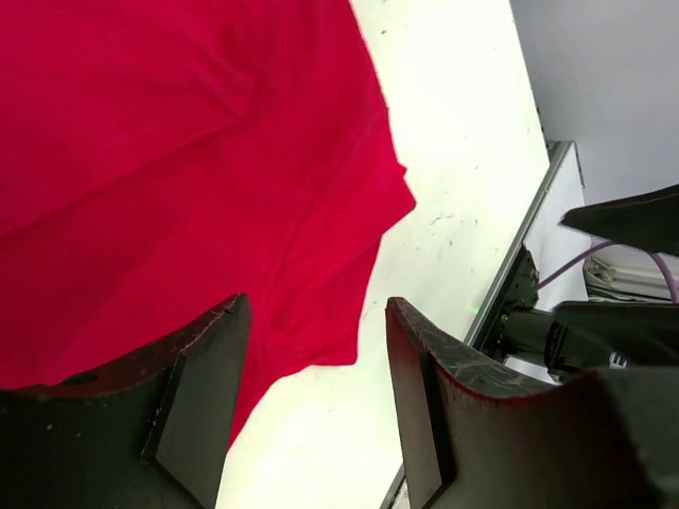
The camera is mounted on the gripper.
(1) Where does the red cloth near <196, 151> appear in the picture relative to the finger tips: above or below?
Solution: Above.
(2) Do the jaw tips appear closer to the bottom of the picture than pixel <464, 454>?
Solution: No.
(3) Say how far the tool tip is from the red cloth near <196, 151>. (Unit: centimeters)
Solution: 11 cm.
